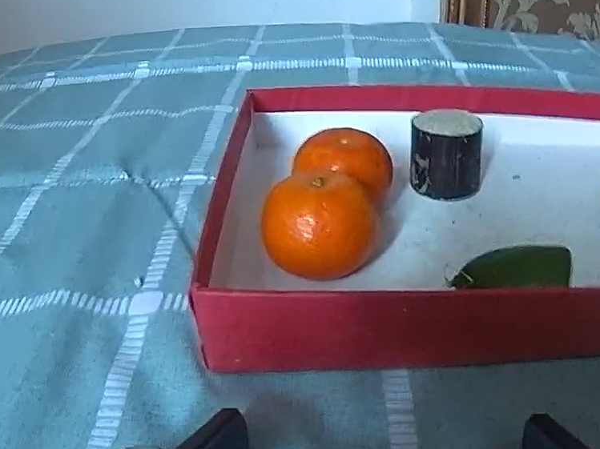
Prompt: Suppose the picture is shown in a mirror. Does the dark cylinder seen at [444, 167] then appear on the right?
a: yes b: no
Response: b

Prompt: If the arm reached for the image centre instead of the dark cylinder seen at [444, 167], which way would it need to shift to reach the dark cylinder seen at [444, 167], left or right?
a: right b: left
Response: a

